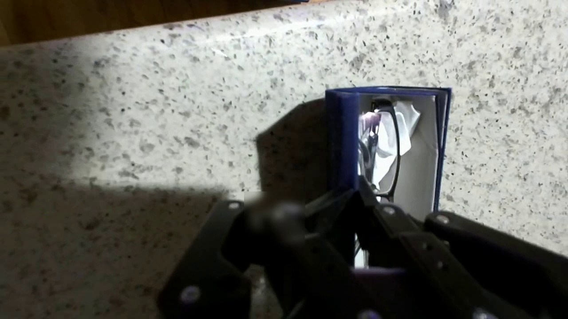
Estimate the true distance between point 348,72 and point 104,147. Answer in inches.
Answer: About 6.8 inches apart.
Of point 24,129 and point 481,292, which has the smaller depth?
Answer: It's point 481,292.
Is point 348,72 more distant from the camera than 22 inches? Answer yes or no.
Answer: no
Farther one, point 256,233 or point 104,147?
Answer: Point 104,147 is farther.
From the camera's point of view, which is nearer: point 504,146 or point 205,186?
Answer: Point 205,186, I think.
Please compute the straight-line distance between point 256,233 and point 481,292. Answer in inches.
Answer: That's roughly 2.6 inches.
